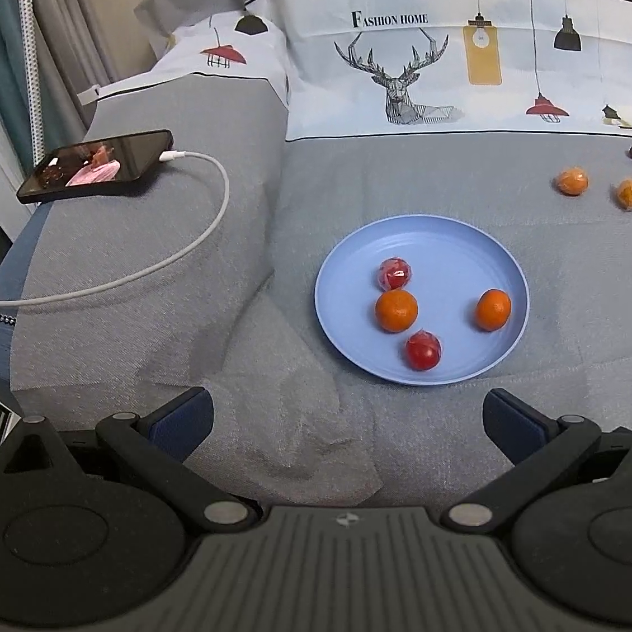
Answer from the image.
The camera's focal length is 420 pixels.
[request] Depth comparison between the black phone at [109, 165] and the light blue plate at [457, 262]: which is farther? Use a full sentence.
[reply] Looking at the black phone at [109, 165] and the light blue plate at [457, 262], the one further back is the light blue plate.
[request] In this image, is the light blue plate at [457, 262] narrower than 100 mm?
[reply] no
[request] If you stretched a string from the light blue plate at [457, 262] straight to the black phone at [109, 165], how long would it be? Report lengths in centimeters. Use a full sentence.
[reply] The real-world distance between the light blue plate at [457, 262] and the black phone at [109, 165] is approximately 34.3 cm.
